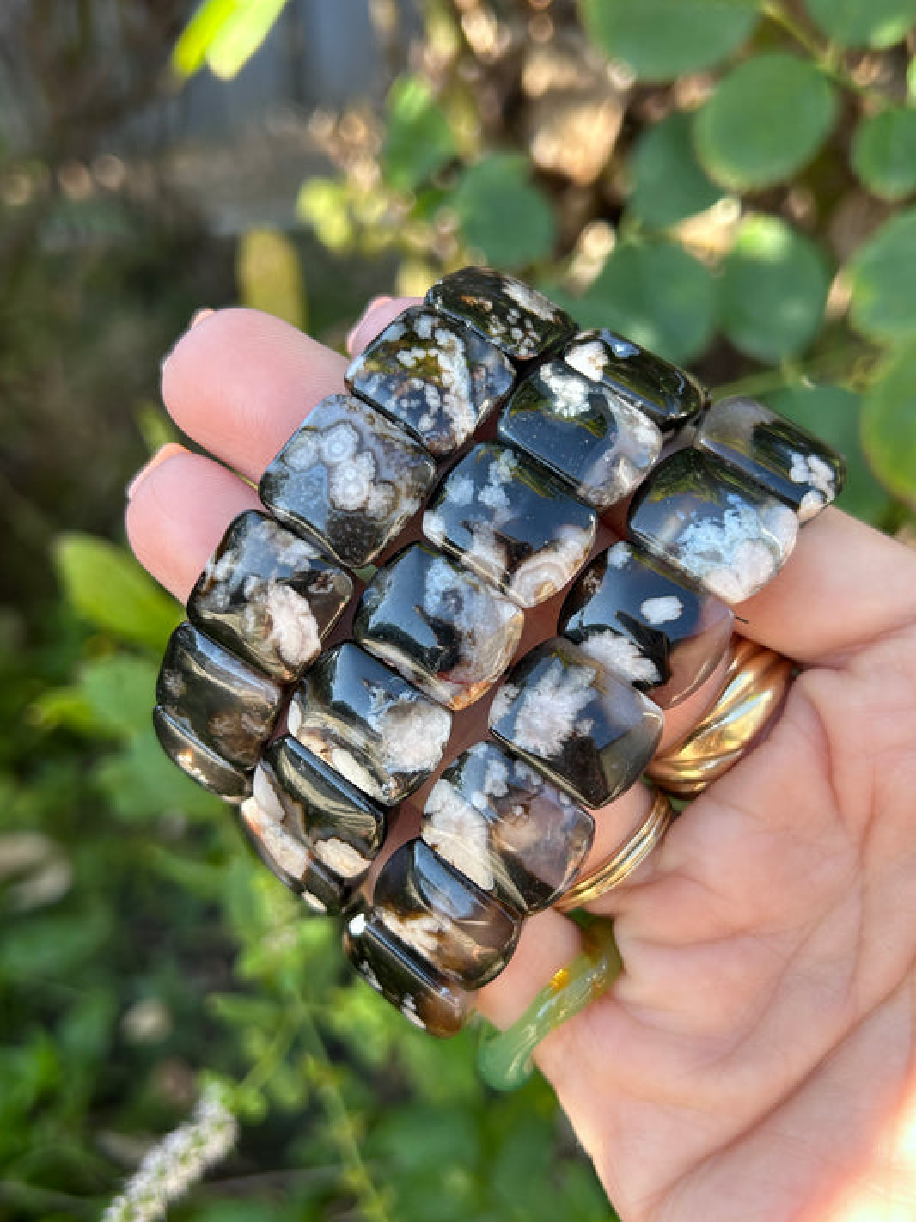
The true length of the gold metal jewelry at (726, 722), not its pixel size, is 2.1 centimetres.
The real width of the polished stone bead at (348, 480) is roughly 1.8 centimetres.
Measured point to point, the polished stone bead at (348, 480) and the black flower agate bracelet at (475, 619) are 2.0 centimetres apart.
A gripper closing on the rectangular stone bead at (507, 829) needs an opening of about 1.4 centimetres.
